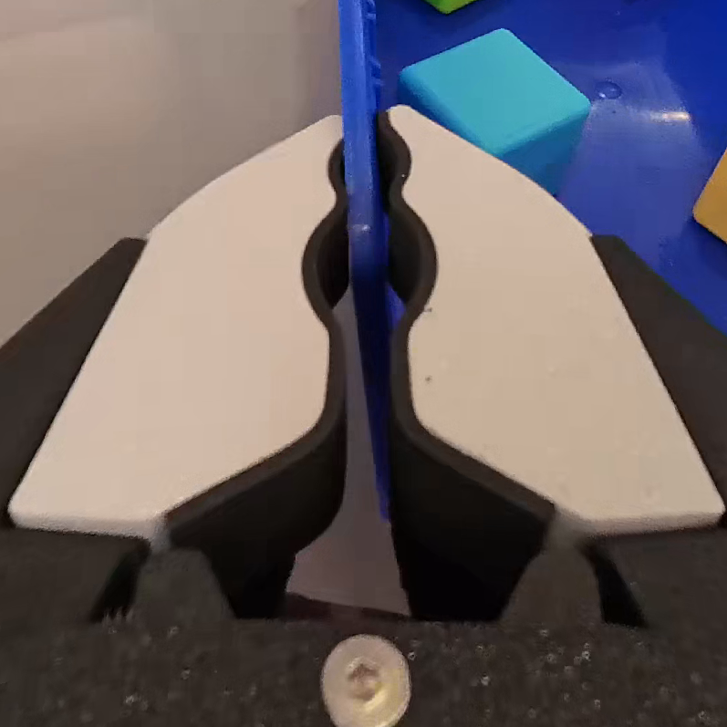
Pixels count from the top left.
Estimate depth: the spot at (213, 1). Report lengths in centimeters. About 32.1 centimeters.
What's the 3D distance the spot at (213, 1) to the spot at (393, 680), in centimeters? Looks like 33.6 centimeters.
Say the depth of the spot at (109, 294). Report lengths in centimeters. Roughly 8.7 centimeters from the viewpoint.
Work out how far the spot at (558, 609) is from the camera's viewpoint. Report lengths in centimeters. It's 6.3 centimeters away.
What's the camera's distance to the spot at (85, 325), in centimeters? About 8.4 centimeters.
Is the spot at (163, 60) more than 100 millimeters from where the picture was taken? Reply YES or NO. YES
